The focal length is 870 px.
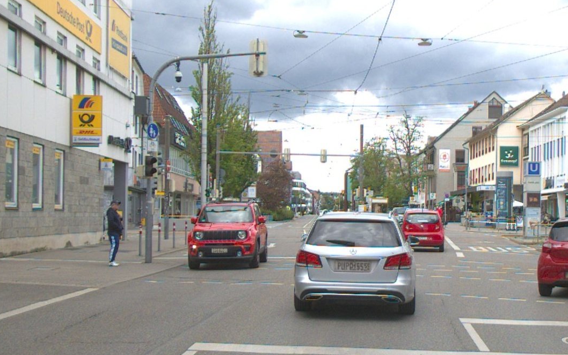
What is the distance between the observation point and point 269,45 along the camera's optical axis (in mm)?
24740

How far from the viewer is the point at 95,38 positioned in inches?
1360

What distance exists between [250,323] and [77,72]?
882 inches

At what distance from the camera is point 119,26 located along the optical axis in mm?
38336

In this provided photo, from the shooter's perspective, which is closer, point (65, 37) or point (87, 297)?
point (87, 297)

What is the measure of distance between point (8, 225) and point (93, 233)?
9425 mm

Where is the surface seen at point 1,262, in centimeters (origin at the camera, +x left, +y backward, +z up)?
(733, -2332, -213)

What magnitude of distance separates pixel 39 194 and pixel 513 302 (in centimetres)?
1800

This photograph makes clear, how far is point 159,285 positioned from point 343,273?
7288mm

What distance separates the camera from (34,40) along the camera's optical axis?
90.2ft

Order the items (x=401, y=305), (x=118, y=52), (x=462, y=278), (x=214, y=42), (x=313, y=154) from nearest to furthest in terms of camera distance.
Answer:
(x=401, y=305) → (x=462, y=278) → (x=118, y=52) → (x=313, y=154) → (x=214, y=42)

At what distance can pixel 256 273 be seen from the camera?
20593mm

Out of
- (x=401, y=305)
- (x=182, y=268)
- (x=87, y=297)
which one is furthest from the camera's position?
(x=182, y=268)

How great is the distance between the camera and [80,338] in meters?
10.4

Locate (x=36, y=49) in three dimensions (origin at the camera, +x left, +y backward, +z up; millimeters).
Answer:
(7583, -27681, 3736)

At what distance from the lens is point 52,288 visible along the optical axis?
1706cm

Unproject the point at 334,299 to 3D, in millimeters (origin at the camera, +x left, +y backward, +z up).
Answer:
(-698, -11865, -1608)

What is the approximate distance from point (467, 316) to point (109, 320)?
5.14m

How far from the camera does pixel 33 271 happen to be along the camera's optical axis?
69.2 feet

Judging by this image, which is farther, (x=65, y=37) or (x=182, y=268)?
(x=65, y=37)

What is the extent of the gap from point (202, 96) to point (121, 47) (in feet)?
124

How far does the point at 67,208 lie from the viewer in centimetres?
3106

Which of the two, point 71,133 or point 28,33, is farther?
point 71,133
